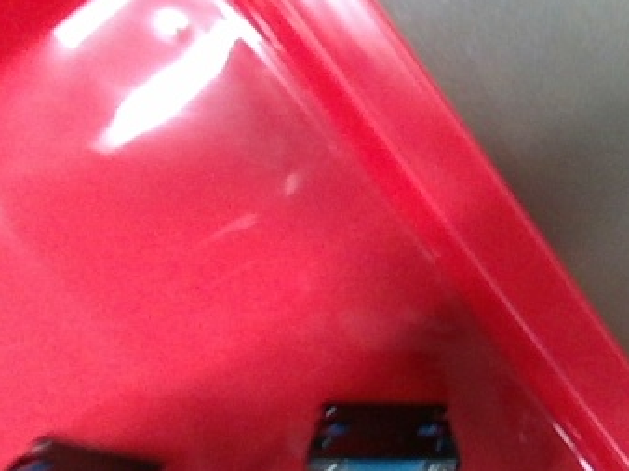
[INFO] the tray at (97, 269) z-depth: 176 millimetres
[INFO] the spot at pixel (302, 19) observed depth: 133 millimetres
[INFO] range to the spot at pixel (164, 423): 185 millimetres
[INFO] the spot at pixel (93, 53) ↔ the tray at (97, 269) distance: 48 millimetres
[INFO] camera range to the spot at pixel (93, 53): 164 millimetres
